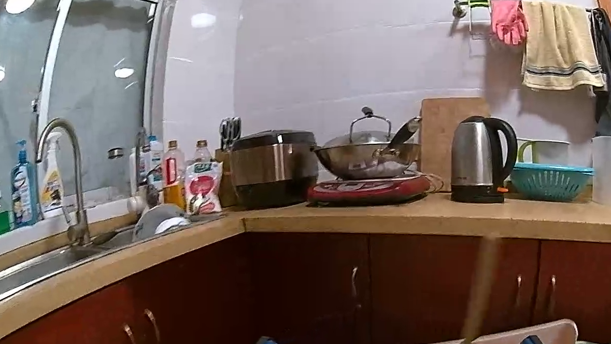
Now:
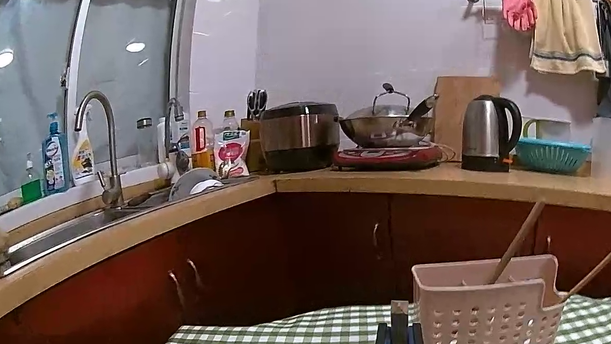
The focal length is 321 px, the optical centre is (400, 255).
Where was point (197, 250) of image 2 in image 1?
[161, 297]
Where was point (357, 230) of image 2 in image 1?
[334, 274]
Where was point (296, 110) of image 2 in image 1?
[268, 139]
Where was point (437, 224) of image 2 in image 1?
[424, 267]
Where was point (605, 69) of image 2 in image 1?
[603, 83]
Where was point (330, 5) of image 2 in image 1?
[309, 26]
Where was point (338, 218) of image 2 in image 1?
[313, 261]
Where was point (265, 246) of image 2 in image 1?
[234, 292]
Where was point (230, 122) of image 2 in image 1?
[202, 153]
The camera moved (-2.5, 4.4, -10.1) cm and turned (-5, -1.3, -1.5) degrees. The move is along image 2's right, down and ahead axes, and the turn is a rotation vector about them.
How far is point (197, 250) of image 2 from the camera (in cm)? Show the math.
Match in image 1: (161, 297)
Lens distortion: too large to triangulate
Estimated depth ≈ 62.3 cm
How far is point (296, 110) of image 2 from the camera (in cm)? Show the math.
Match in image 1: (268, 139)
Lens distortion: too large to triangulate
Estimated depth ≈ 91.0 cm
